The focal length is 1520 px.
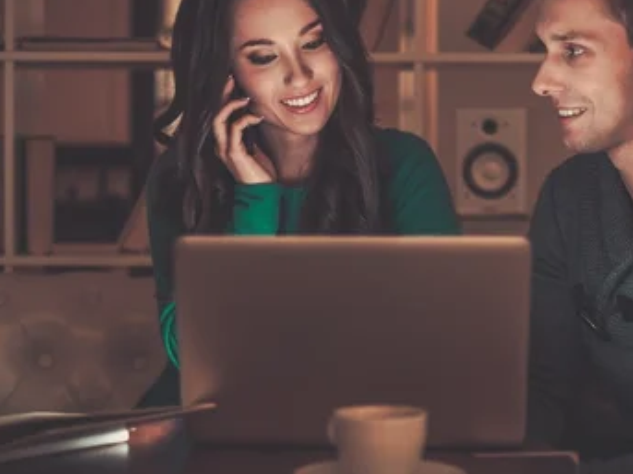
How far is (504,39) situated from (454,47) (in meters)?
1.01

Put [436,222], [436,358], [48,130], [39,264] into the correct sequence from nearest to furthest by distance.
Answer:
[436,358] → [436,222] → [39,264] → [48,130]

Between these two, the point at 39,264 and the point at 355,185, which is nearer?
the point at 355,185

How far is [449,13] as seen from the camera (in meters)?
4.69

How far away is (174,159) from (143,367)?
0.51 metres

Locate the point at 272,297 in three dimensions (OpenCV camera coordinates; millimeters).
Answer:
(-47, 64, 1601)

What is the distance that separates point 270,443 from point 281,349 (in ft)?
0.42

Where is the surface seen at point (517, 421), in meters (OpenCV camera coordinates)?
(0.22, 0.20, 1.65)

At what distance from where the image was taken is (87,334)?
2.97 meters

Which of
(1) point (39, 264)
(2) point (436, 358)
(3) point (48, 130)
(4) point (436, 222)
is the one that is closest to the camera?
(2) point (436, 358)

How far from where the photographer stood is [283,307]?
1.60m

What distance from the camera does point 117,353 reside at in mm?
2975

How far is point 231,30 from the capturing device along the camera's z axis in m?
2.62

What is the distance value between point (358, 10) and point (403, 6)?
71.2 inches

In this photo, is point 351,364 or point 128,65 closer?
point 351,364

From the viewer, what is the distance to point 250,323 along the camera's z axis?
63.4 inches

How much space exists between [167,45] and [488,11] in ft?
2.58

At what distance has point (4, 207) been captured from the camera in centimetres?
358

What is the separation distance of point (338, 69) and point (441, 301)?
1.09 metres

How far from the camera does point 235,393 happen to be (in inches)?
64.9

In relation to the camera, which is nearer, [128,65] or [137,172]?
[128,65]

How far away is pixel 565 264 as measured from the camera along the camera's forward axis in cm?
257

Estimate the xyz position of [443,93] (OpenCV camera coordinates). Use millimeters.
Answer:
(380, -430, 4512)
